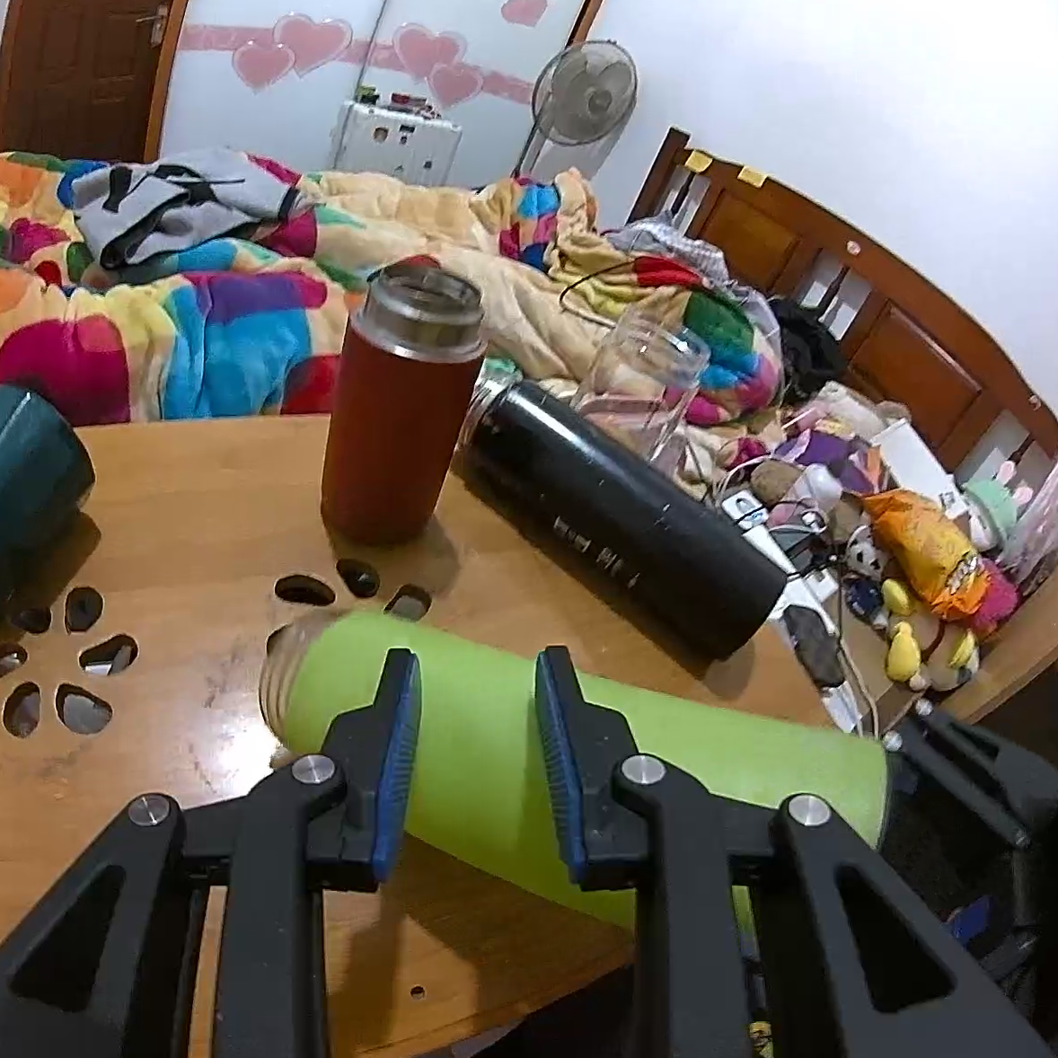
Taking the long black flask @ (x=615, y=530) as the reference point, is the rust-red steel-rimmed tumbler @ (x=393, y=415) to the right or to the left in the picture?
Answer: left
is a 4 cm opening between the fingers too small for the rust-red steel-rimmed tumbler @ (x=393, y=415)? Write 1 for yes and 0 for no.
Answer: 1
